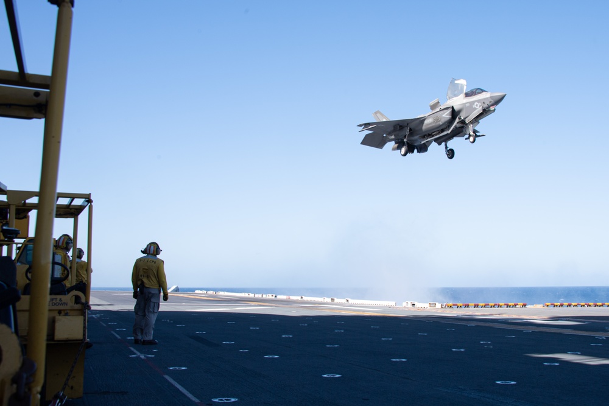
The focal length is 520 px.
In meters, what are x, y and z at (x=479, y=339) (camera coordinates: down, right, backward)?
(3.62, 4.62, -13.85)

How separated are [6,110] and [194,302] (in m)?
33.6

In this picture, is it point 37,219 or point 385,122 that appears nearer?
point 37,219

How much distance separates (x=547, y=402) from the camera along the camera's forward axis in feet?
21.5

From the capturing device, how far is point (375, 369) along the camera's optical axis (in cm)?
884

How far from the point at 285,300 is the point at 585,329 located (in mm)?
31267

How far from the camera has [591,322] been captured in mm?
21062

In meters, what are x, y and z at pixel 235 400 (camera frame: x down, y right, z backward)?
(2.44, -0.86, -6.50)

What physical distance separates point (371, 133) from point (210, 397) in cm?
2519

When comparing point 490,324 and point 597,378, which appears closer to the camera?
point 597,378

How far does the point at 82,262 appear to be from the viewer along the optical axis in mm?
11180

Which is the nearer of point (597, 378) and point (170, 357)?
point (597, 378)

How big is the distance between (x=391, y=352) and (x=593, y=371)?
3.77 metres

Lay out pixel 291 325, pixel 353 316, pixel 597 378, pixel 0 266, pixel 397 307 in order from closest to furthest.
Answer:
1. pixel 0 266
2. pixel 597 378
3. pixel 291 325
4. pixel 353 316
5. pixel 397 307

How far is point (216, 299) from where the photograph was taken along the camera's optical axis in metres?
43.6

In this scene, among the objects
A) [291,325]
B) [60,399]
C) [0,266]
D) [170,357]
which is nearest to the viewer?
[0,266]

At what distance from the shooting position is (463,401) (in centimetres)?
658

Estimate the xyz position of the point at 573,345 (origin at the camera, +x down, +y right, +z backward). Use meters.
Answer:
(3.47, 6.56, -12.77)

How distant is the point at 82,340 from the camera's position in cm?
559

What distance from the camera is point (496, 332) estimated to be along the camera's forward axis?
52.7ft

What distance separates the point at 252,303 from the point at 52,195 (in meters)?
34.0

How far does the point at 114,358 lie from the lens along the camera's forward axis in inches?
380

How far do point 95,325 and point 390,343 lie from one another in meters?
9.40
